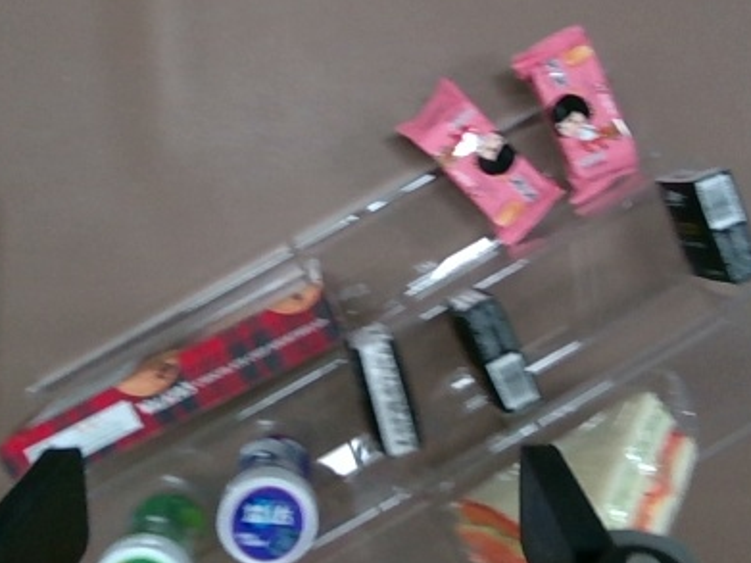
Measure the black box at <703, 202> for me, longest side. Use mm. Around 77 millimeters long.
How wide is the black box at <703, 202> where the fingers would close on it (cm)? I'd estimate 4.8 centimeters.
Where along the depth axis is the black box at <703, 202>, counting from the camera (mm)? Depth: 469 millimeters.
